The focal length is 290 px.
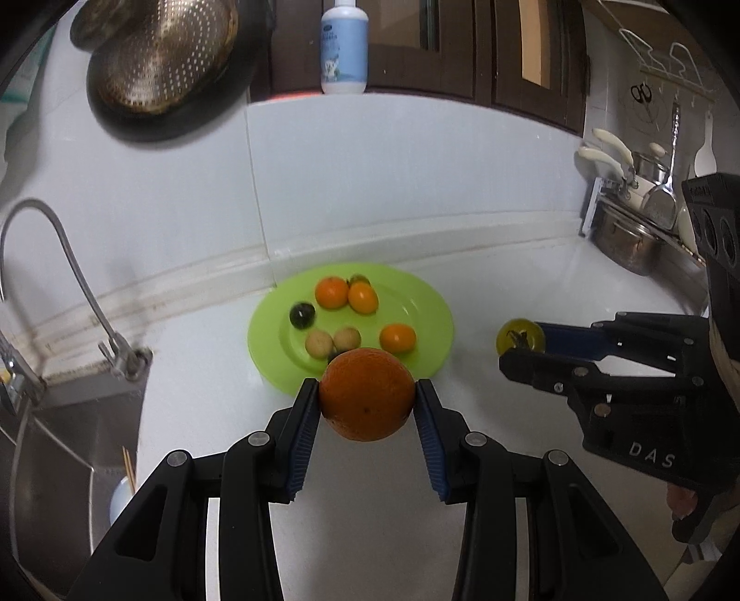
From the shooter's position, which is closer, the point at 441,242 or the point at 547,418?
the point at 547,418

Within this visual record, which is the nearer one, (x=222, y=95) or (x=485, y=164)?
(x=222, y=95)

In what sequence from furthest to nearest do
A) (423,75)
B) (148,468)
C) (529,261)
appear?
(529,261), (423,75), (148,468)

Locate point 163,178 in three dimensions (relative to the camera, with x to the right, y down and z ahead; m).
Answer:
(-0.241, -0.161, 0.246)

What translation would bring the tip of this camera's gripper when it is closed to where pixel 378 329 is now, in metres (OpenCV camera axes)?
(0.013, -0.018, 0.179)

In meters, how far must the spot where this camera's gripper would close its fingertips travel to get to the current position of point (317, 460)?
0.114

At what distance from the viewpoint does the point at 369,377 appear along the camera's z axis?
0.342ft

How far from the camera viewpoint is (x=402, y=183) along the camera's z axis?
36.7 cm

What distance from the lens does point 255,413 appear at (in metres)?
0.233

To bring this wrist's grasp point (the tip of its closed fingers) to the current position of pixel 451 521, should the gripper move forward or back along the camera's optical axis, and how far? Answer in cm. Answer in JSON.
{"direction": "forward", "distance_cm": 2.7}

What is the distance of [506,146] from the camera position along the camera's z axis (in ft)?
1.222

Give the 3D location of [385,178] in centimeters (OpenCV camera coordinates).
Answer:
(2.6, -18.4, 35.4)

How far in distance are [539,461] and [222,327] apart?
348 millimetres

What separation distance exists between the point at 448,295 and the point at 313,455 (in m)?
0.259

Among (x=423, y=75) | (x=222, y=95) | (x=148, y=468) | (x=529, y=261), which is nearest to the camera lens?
(x=148, y=468)

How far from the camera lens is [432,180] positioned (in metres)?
0.377

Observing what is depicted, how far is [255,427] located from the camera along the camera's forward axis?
222 millimetres

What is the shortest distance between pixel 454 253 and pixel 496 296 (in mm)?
124

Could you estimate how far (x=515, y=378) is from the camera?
0.129 metres

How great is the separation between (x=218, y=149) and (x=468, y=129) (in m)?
0.343

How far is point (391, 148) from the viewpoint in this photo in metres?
0.328

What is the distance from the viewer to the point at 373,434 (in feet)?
0.341

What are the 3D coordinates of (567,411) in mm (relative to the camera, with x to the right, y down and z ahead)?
(200, 97, 218)

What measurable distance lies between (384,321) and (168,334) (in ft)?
0.943

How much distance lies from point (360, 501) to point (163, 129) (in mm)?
398

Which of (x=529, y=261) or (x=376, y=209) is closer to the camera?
(x=376, y=209)

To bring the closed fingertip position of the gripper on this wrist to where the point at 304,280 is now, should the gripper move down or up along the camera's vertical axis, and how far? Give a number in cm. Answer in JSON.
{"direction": "up", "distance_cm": 7.7}
